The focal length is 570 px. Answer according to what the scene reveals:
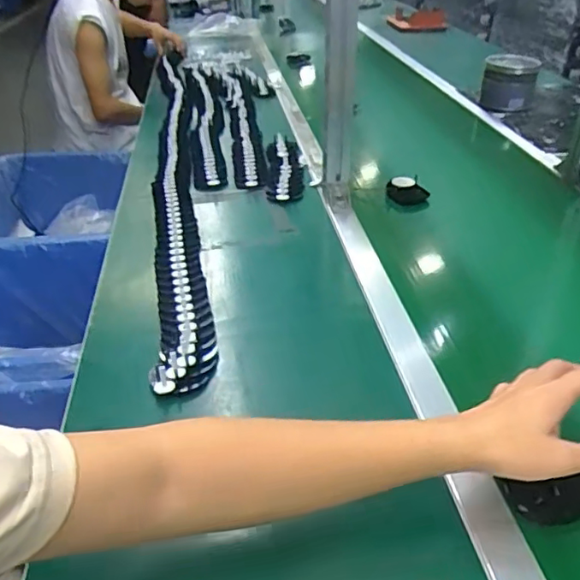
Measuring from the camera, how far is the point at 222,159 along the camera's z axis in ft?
3.667

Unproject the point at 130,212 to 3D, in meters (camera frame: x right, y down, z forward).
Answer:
(-0.338, -0.164, 1.206)

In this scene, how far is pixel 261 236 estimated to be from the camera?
88.7 cm

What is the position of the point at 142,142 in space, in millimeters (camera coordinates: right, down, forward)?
(-323, -323, 1247)

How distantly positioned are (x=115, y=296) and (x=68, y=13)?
31.64 inches

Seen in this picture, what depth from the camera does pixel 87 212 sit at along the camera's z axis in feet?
5.215

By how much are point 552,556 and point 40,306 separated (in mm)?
1118

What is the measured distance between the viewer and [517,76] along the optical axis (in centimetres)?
132.3

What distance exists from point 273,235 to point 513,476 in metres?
0.546

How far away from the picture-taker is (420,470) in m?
0.422

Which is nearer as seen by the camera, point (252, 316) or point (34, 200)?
point (252, 316)

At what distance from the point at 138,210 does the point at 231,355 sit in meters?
0.653

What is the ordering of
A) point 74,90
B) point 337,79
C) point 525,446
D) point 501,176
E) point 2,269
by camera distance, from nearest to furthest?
point 525,446
point 337,79
point 2,269
point 501,176
point 74,90

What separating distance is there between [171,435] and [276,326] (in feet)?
1.072

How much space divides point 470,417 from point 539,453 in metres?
0.055

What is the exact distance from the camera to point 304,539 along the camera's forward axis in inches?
17.68

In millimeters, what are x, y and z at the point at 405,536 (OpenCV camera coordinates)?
(90, 193, 445)

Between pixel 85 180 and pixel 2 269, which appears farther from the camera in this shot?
pixel 85 180

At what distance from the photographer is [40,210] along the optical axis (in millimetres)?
1611

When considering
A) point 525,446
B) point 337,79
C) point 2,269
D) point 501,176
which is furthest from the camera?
point 501,176

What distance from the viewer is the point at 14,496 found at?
0.302 m

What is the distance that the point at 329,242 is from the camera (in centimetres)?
83.3

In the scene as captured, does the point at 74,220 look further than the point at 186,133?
Yes
